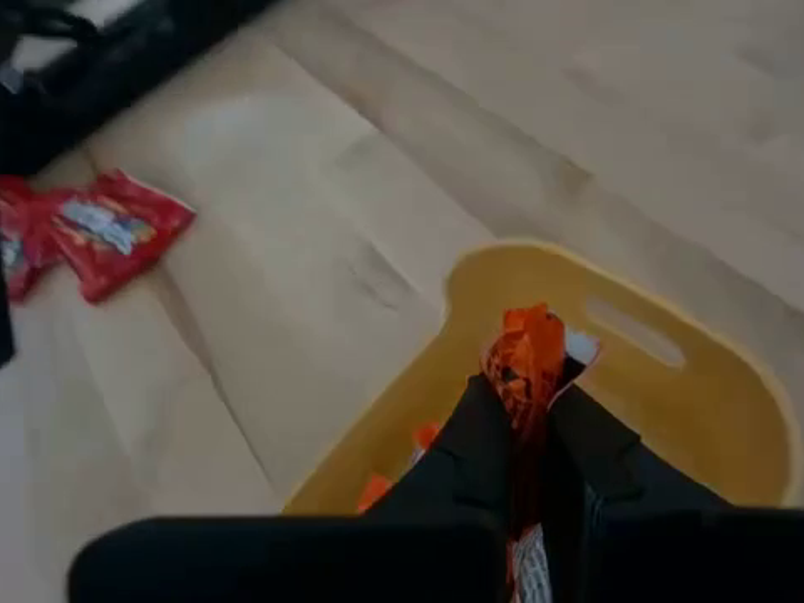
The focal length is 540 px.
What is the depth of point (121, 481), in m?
0.223
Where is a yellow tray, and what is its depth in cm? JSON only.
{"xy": [704, 404], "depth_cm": 15.2}
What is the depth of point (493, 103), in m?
0.274
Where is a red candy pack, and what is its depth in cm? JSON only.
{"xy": [119, 220], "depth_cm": 28.5}
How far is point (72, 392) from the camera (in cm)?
25.2
